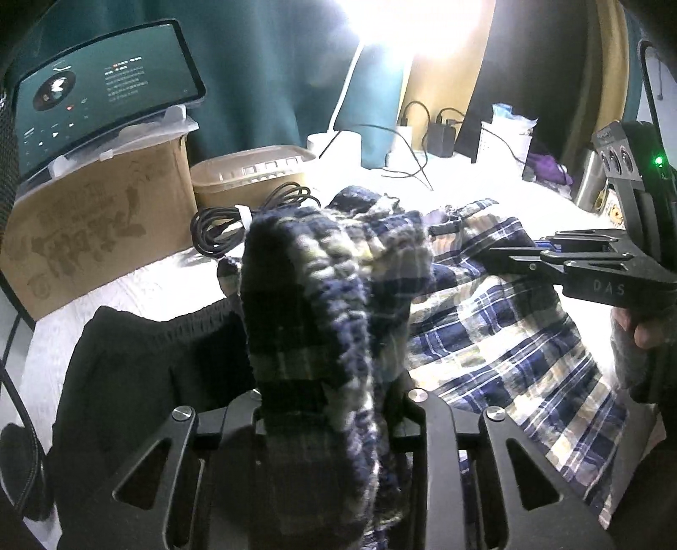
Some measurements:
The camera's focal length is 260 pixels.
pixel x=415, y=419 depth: 71 mm
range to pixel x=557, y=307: 141 mm
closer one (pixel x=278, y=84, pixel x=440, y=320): pixel x=440, y=320
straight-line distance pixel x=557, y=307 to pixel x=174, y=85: 406 mm
